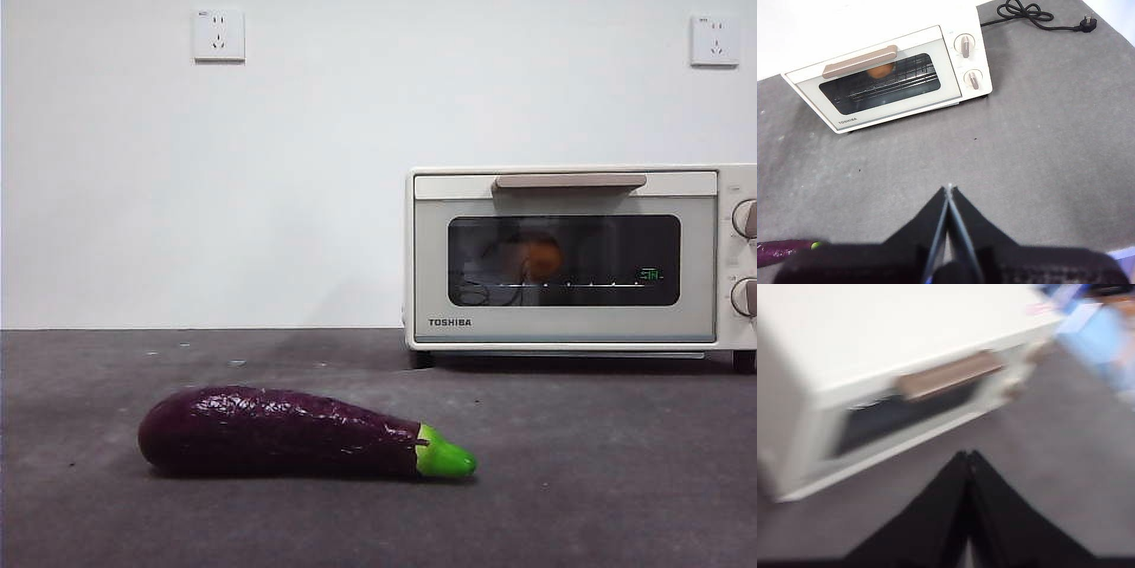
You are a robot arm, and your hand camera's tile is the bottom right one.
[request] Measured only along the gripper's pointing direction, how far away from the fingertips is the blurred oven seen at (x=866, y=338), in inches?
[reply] 11.7
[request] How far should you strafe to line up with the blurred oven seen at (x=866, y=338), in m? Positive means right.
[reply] -0.089
